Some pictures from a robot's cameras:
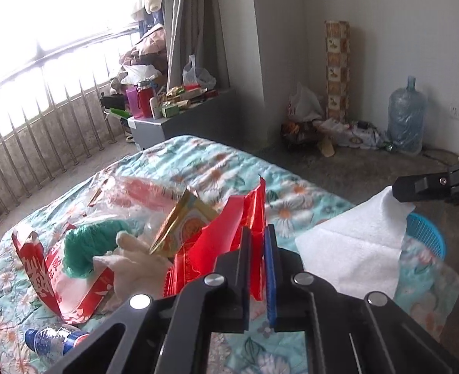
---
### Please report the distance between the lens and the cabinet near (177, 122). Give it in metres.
1.108 m

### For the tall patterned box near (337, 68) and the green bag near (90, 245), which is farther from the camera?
the tall patterned box

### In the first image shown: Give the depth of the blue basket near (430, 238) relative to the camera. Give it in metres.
0.519 m

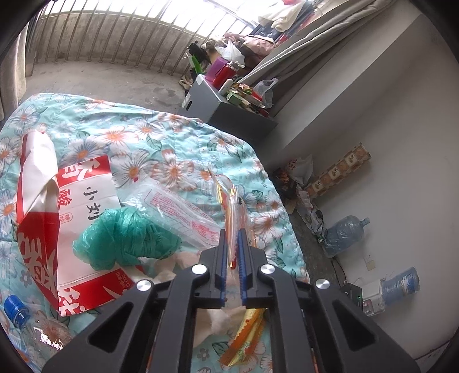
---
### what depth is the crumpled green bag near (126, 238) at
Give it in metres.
0.119 m

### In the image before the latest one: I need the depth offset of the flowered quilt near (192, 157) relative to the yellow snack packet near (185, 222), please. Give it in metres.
0.219 m

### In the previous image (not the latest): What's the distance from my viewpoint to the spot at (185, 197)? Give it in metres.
0.267 m

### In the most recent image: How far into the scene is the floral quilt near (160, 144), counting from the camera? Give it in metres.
0.256 m

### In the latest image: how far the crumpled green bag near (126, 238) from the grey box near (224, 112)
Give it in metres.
0.916 m

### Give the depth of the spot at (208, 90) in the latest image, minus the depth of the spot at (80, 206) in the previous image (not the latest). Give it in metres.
0.498 m

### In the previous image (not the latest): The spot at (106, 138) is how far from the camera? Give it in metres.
2.148 m

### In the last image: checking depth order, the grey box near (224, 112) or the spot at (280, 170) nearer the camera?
the grey box near (224, 112)

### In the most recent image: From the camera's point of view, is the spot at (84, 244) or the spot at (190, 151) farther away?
the spot at (190, 151)

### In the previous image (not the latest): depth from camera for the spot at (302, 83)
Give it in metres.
1.593 m

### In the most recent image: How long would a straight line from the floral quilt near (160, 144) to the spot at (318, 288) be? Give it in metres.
0.271 m

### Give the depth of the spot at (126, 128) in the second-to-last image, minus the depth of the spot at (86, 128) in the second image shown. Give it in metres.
2.036 m

